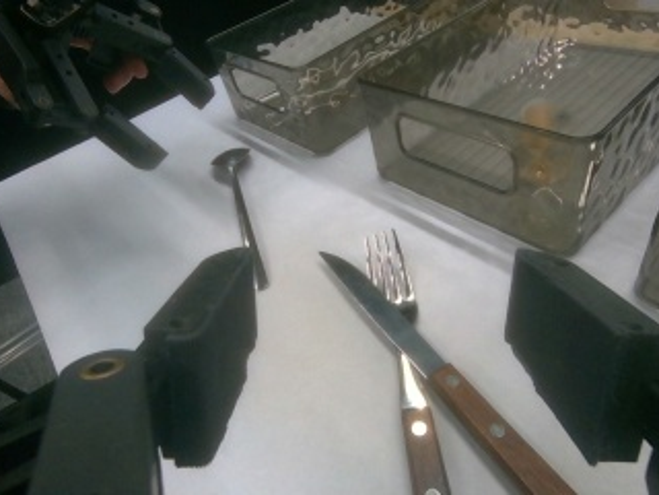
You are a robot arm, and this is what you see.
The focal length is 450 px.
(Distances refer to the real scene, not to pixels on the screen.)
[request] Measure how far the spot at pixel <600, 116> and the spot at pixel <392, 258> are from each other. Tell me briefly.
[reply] About 199 mm, straight-line.
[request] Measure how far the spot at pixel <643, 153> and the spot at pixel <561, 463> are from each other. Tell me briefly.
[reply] About 178 mm, straight-line.
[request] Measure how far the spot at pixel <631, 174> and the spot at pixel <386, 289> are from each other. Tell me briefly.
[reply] About 153 mm, straight-line.
